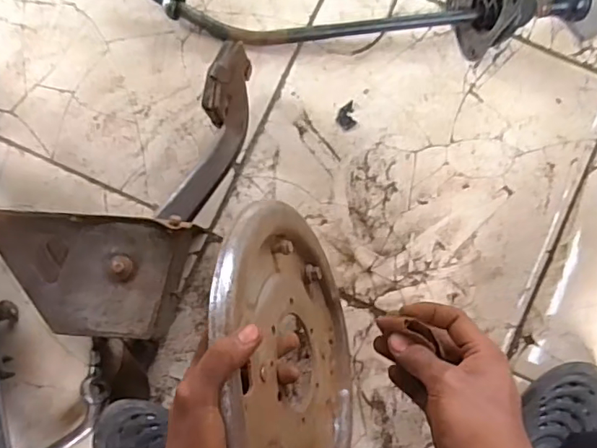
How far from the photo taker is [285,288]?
493 mm

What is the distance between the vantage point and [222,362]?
0.326m

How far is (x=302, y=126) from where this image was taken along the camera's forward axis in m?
0.671

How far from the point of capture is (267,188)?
2.166 ft

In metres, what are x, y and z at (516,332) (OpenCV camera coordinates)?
(0.270, 0.135, 0.617)

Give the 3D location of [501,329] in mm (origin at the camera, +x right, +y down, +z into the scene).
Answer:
(251, 131, 619)

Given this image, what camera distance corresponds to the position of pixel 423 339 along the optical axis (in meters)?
0.389

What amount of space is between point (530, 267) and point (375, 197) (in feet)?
0.697

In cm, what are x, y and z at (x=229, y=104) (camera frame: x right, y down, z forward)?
(-7.6, -13.1, 60.6)

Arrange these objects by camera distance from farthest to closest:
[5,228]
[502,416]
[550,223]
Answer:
[550,223] > [5,228] > [502,416]

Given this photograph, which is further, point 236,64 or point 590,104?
point 590,104

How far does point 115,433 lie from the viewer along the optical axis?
1.839 ft

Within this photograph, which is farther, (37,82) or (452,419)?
(37,82)

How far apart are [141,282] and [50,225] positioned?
4.47 inches

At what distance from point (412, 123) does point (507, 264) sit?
0.212 meters

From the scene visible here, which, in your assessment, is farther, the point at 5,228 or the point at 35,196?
the point at 35,196

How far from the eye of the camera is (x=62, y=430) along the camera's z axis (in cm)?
60.8

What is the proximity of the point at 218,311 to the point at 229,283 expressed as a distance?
0.080 ft

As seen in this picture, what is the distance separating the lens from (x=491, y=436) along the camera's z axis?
317mm

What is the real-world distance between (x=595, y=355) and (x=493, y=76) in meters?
0.370

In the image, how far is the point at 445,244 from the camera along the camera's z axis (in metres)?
0.640

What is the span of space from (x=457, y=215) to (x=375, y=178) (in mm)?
112

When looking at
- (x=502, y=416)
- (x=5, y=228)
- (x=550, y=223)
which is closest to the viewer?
(x=502, y=416)
